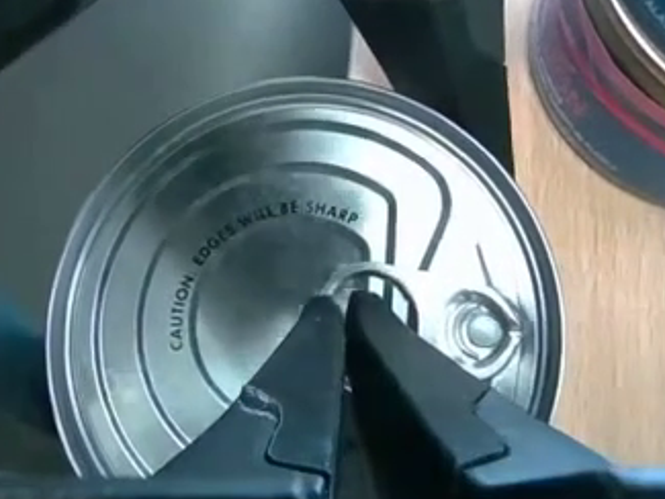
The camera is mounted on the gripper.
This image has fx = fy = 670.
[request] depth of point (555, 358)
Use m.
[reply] Roughly 0.106 metres.
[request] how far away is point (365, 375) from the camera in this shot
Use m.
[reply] 0.093 metres from the camera.
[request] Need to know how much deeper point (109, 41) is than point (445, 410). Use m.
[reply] My estimate is 0.187 metres.
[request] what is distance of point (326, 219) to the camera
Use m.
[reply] About 0.108 metres from the camera.
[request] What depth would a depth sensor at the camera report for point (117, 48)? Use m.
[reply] About 0.259 metres.
